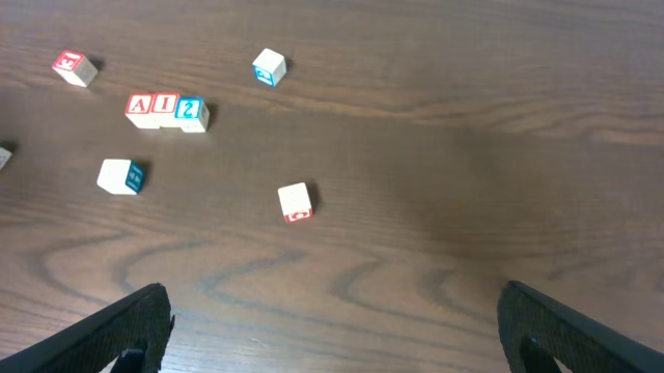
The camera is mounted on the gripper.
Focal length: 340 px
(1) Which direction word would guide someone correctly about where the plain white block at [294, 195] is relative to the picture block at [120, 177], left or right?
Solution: right
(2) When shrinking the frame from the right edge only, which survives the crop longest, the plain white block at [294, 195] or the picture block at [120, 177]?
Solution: the picture block
